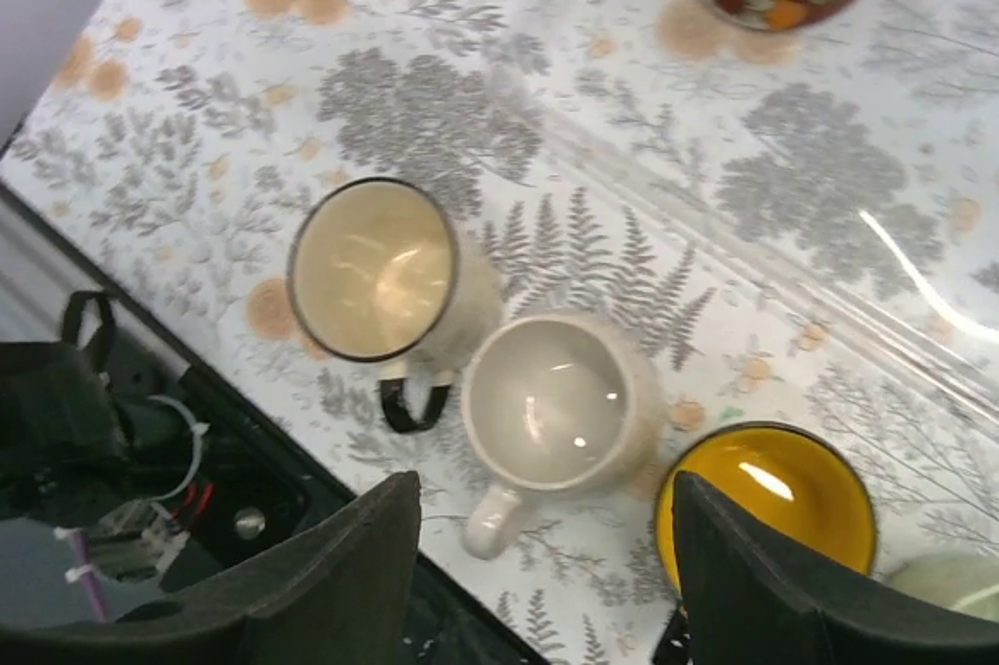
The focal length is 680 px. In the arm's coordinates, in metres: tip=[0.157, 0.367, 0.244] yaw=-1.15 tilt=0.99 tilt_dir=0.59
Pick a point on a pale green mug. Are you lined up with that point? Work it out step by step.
Pale green mug: pixel (994, 590)
Spot straight below the gripper: (650, 477)
Offset right in the image: about 0.136 m
Offset up in the image: about -0.040 m
Image right, in the arm's axes = (cos(yaw), sin(yaw)) = (cos(-1.15), sin(-1.15)) = (0.408, -0.913)
Image up, in the arm's axes = (-sin(yaw), cos(yaw)) = (0.913, 0.408)
Move = offset right * image right + offset up * image up = 0.136 * (0.408, -0.913) + (-0.040) * (0.913, 0.408) = (0.019, -0.140) m
Goal = tip + move = (0.157, 0.367) + (0.019, -0.140) = (0.176, 0.227) m
Length of the move = sqrt(0.019^2 + (-0.140)^2) = 0.141 m
Lined up (within 0.02 m)? 0.141 >= 0.02, so no
